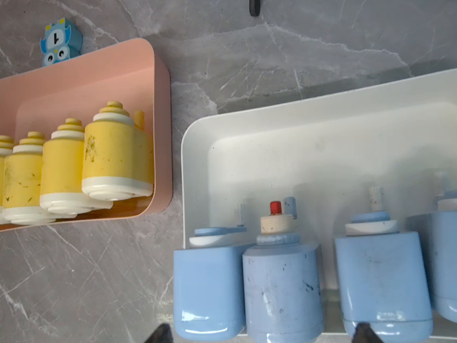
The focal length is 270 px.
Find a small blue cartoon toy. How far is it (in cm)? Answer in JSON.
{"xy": [61, 42], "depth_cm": 36.3}
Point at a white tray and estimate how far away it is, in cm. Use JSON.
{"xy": [315, 149], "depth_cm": 27.1}
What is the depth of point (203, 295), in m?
0.198
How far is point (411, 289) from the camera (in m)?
0.165
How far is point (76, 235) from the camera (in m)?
0.337
